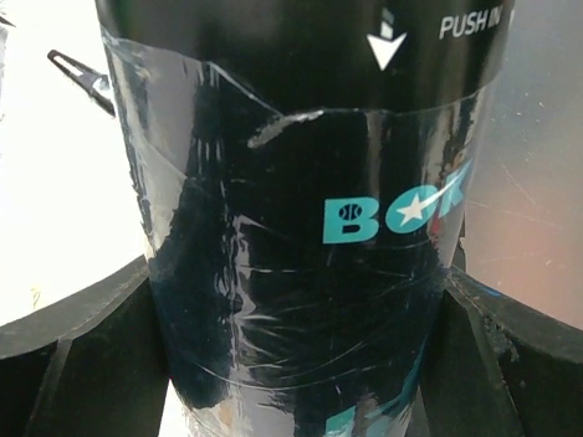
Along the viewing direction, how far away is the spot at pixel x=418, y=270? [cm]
8.3
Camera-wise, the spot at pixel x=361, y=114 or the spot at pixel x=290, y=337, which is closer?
spot at pixel x=361, y=114
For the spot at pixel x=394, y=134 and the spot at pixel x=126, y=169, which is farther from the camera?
spot at pixel x=126, y=169
